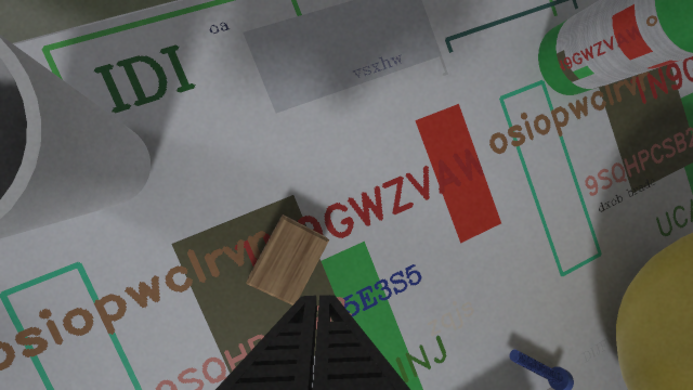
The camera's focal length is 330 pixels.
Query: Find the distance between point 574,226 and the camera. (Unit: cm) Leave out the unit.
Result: 23.4
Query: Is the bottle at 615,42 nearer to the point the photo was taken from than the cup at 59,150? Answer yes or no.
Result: no
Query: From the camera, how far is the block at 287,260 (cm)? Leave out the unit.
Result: 17.5
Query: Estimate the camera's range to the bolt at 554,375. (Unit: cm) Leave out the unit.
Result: 21.7
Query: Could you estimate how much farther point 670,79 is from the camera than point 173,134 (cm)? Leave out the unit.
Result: 7.4
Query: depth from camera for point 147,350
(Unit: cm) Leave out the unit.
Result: 17.6
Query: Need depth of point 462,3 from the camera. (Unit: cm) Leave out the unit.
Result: 21.5
